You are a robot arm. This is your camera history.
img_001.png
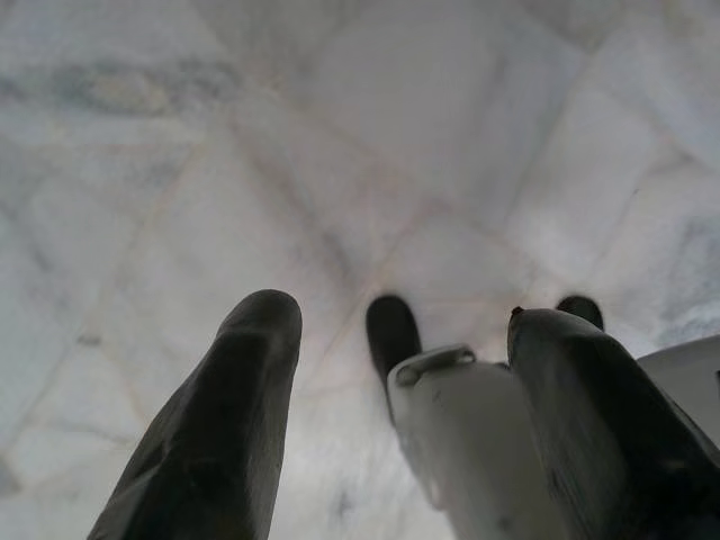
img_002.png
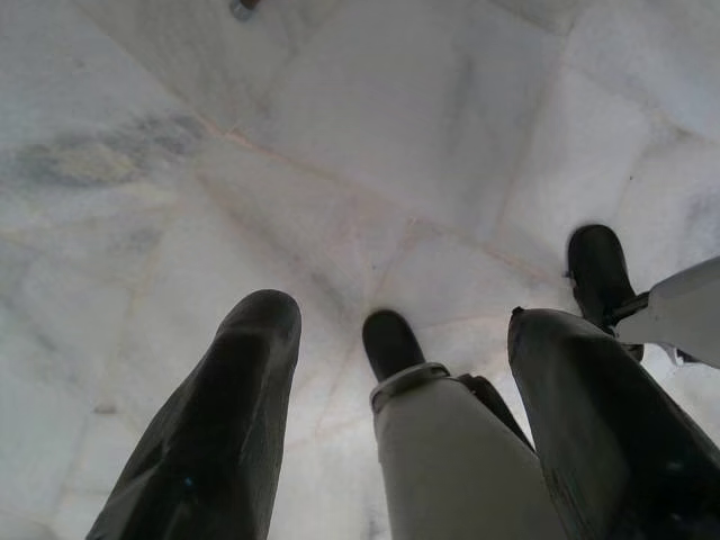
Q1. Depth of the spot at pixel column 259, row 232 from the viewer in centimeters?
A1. 62.5

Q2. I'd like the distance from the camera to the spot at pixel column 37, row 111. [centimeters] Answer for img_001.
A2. 63.3

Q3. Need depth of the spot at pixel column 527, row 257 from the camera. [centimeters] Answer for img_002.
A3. 62.2

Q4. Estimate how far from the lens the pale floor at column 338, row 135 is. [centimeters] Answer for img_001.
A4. 63.7

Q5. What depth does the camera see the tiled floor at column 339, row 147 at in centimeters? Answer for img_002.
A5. 61.3

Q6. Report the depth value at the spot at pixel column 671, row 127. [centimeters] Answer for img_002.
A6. 60.8

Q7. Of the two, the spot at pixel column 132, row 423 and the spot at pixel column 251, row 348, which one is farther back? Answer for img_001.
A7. spot at pixel column 132, row 423

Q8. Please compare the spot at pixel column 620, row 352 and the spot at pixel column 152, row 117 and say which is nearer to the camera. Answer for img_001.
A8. spot at pixel column 620, row 352

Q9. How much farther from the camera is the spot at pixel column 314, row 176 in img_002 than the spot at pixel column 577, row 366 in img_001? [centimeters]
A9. 54.5

